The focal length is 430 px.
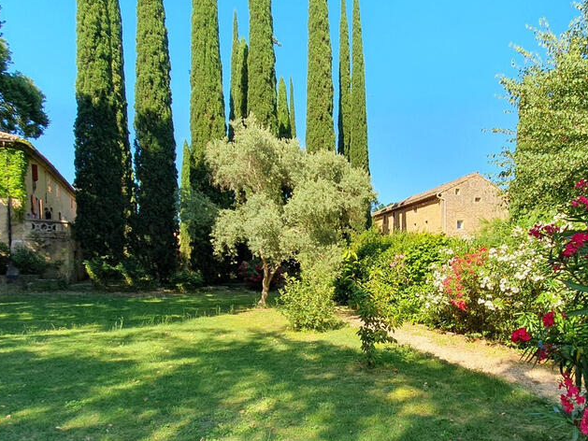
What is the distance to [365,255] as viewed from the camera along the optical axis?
12785 mm

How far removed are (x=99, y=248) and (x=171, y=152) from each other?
4.73 metres

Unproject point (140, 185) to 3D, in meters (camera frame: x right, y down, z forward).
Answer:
(-6.02, -1.18, 18.02)

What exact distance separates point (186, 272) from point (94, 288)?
3.58 meters

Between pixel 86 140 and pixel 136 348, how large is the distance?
12956 mm

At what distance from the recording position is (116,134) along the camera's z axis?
18.3 meters

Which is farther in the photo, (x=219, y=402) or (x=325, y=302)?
(x=325, y=302)

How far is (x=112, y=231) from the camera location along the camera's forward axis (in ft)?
56.9

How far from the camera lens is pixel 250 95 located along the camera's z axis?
20.5 meters

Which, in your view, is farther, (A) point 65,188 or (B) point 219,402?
(A) point 65,188

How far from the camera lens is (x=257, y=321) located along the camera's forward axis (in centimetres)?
1041

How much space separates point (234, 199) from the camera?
17.5 metres

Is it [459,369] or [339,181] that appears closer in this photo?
[459,369]

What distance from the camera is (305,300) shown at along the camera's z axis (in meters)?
9.06

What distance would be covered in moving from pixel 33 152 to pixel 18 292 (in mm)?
9494

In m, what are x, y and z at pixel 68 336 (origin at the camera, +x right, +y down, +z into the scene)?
(-4.22, 2.28, 8.20)

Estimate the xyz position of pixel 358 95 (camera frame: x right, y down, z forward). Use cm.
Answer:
(341, -607, 2287)

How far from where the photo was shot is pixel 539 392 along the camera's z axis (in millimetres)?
4657

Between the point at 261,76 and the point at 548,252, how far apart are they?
19.2 metres

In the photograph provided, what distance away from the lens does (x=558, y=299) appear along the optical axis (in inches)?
231

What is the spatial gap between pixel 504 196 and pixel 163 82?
14007 millimetres

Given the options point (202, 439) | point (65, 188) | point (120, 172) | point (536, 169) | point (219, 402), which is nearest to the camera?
point (202, 439)

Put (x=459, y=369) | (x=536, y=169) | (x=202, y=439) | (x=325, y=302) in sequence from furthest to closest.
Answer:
1. (x=536, y=169)
2. (x=325, y=302)
3. (x=459, y=369)
4. (x=202, y=439)
